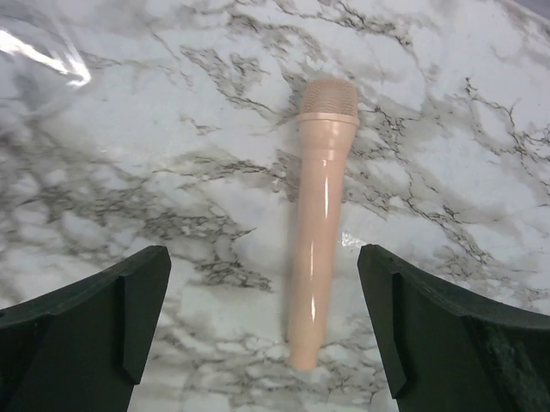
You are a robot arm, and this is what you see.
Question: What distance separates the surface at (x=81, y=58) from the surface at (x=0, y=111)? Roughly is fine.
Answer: Approx. 75 mm.

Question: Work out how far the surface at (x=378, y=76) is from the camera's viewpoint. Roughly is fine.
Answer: Approx. 299 mm.

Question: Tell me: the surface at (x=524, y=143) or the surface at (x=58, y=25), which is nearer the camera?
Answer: The surface at (x=58, y=25).

